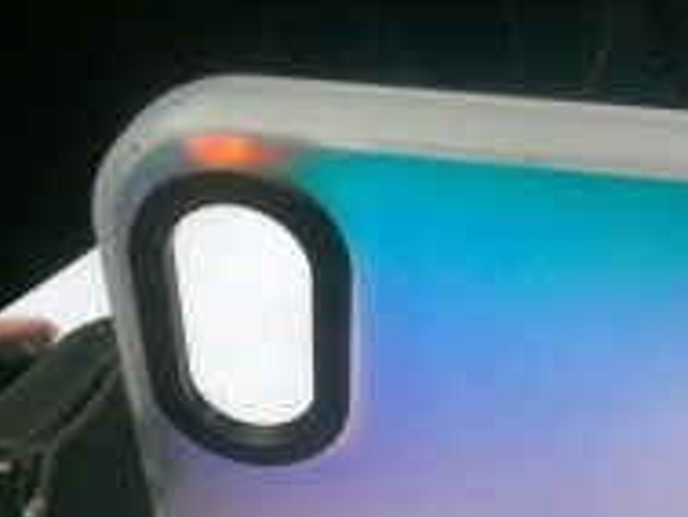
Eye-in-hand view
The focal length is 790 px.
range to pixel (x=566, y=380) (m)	0.066
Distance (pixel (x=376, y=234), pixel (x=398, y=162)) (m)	0.006
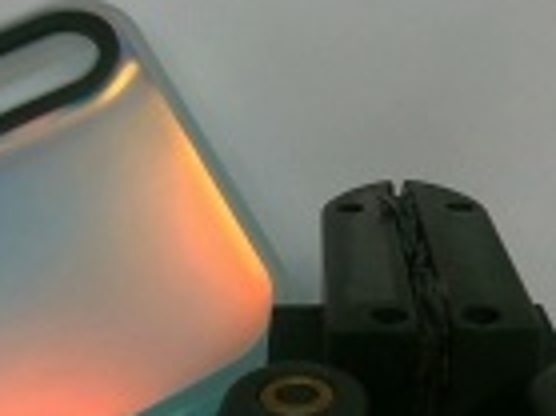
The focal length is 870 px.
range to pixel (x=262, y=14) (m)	0.149
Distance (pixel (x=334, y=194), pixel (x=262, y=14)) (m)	0.037
